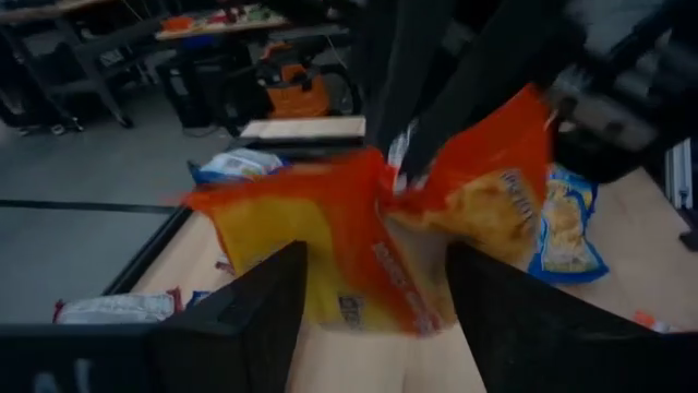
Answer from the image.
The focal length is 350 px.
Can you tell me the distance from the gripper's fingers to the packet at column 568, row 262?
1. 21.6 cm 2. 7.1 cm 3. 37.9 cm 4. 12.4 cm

3. 37.9 cm

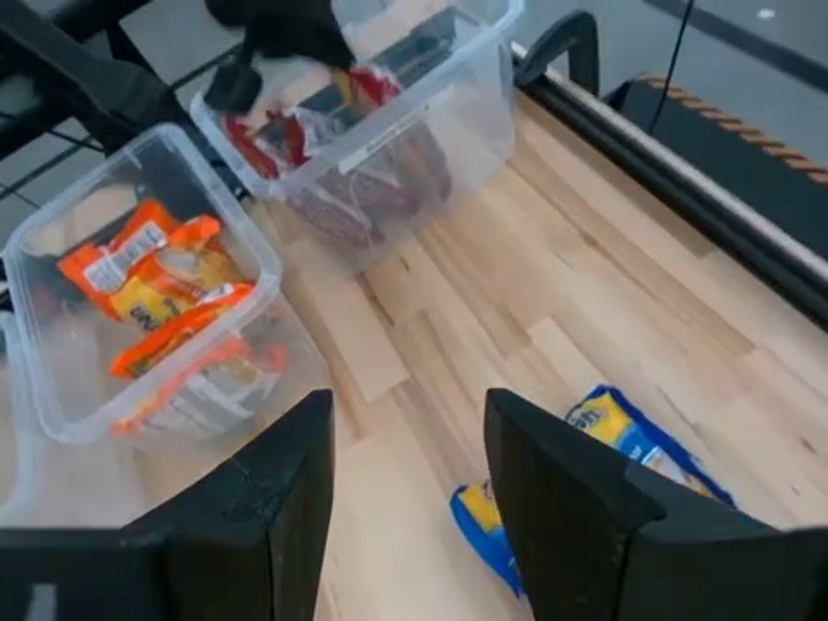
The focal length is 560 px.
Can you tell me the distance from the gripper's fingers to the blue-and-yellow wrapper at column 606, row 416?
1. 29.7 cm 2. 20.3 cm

1. 29.7 cm

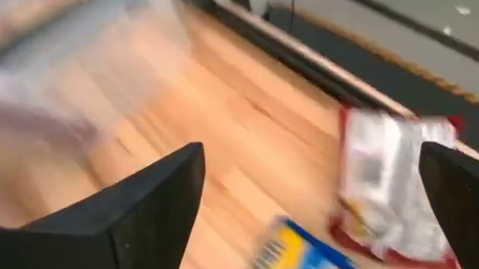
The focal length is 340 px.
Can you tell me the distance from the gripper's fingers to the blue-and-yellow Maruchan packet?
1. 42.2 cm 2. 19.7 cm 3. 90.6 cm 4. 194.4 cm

2. 19.7 cm

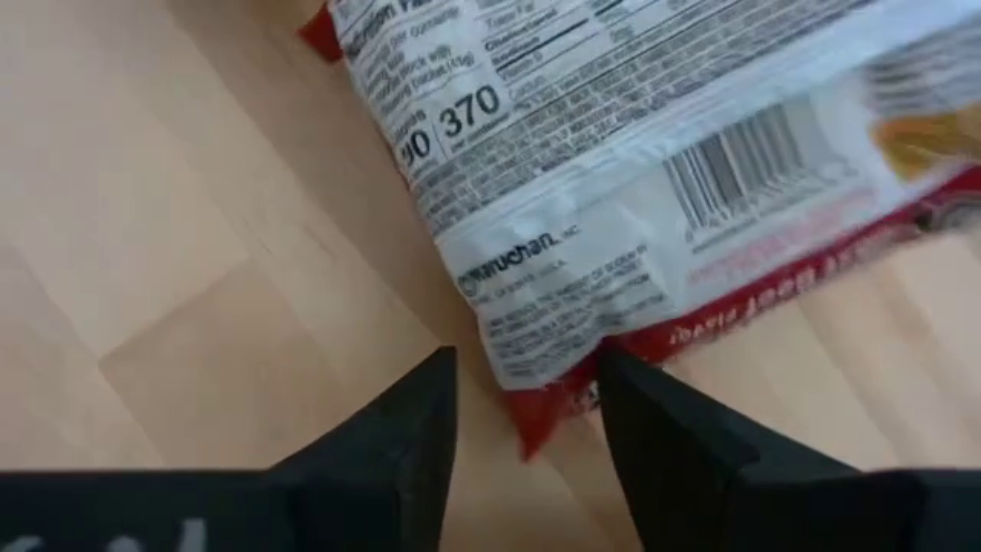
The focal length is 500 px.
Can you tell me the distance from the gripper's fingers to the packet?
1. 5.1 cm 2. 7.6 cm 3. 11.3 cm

1. 5.1 cm

